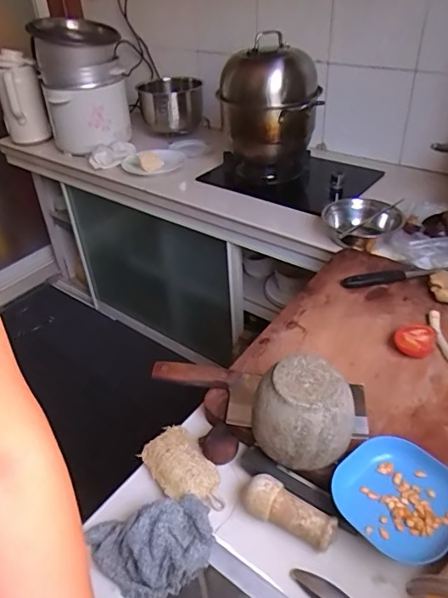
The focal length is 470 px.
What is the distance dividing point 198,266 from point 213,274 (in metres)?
0.062

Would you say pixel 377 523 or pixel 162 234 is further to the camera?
pixel 162 234

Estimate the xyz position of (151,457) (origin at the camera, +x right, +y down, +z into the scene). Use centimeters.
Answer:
(-9.5, 20.6, 62.5)

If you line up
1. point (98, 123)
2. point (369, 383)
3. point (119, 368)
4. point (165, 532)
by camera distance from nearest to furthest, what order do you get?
point (165, 532), point (369, 383), point (98, 123), point (119, 368)

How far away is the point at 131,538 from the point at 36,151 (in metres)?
1.562

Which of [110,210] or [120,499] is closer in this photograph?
[120,499]

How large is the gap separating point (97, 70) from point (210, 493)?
4.522 ft

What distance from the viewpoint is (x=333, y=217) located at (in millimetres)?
1048

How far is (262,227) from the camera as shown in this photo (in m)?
1.173

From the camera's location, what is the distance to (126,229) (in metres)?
1.638

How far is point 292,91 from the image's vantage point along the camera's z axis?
1208 mm

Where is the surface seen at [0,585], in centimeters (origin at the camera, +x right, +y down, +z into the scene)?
(-14.0, 17.8, 30.1)

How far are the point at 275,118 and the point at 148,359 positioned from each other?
1039 mm

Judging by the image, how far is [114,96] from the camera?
61.48 inches

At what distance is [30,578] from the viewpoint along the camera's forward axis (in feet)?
1.001

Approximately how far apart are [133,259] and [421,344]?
1201mm

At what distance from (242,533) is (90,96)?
137.4cm

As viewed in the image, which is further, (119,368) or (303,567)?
(119,368)

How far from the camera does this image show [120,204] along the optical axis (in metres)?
1.576

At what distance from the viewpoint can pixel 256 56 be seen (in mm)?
1199

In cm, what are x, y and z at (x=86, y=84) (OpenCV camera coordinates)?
(-43.5, -68.0, 146.7)

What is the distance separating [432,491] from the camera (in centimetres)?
54.9

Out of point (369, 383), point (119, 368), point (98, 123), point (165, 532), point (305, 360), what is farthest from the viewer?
point (119, 368)
